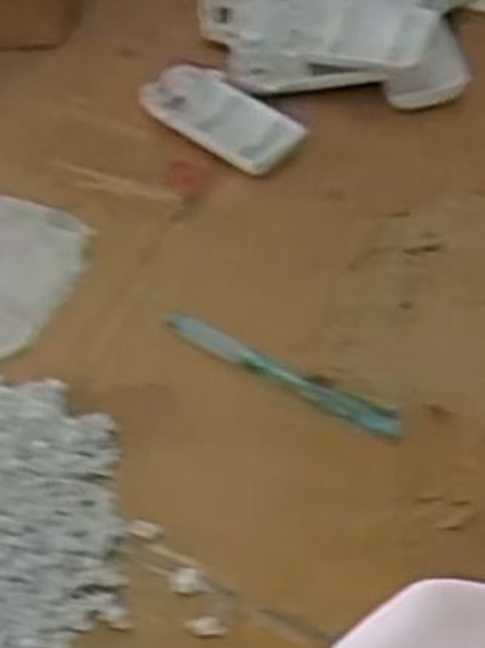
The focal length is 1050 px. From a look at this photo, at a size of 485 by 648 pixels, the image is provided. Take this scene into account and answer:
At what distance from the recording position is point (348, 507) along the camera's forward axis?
0.475 metres

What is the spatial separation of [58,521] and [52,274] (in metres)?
0.158

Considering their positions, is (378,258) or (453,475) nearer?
(453,475)

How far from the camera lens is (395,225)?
598 millimetres

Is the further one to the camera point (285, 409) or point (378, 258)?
point (378, 258)

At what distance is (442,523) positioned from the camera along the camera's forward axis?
18.80 inches

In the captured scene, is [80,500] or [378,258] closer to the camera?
[80,500]

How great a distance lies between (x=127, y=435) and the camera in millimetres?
493

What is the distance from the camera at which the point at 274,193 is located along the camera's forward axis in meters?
0.607

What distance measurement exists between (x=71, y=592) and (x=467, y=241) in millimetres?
298

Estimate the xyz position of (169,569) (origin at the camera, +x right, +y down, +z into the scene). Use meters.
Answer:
(-0.032, 0.107, 0.450)

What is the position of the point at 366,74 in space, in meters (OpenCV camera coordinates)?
(0.069, -0.141, 0.645)

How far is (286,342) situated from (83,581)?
0.164 metres

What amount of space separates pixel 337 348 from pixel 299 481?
0.274ft

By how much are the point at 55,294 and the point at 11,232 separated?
0.055 metres

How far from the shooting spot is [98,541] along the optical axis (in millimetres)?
452

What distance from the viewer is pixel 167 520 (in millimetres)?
465

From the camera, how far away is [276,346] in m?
0.528

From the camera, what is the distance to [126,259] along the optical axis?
0.565m

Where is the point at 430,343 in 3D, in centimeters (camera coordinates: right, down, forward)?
(9.4, 1.2, 54.8)

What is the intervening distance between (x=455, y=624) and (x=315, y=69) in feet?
1.416
